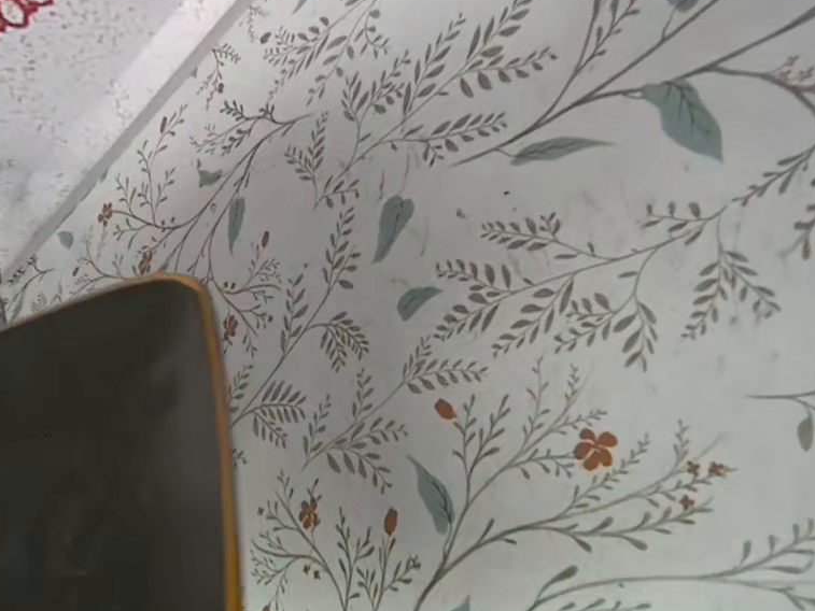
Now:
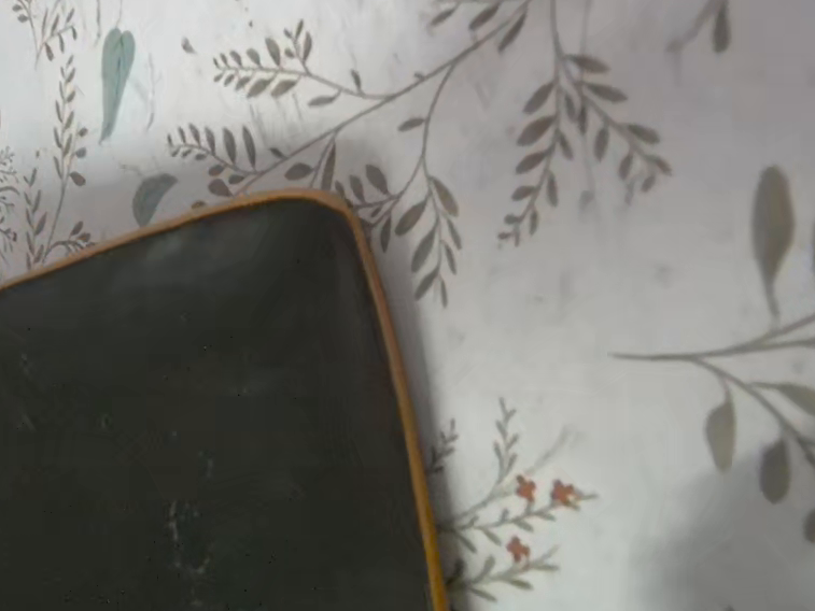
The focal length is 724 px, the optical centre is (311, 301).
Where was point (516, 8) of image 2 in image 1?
[696, 225]
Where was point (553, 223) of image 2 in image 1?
[714, 330]
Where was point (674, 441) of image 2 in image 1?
[780, 438]
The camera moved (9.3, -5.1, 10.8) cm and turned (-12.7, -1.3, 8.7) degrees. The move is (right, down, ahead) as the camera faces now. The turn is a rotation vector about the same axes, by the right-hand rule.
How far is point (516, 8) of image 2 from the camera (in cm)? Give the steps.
In image 1: (696, 225)
Lens distortion: small, but non-square pixels can throw off triangulation
Depth by eye ~ 12.2 cm
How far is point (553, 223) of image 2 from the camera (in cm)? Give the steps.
In image 1: (714, 330)
Lens distortion: small
Corrected for the turn = (714, 330) rotated by (12.7, 1.3, -8.7) degrees = (734, 102)
Parallax in x = 734 - 553 = 181 px
Pixels from centre = 734 - 311 = 423 px
Depth = (focal length * move right - pixels from centre * move ahead) / parallax = (724 * 9.3 - 423 * 10.8) / 181 = (6733.2 - 4568.4) / 181 = 2164.8 / 181 = 12.0 cm
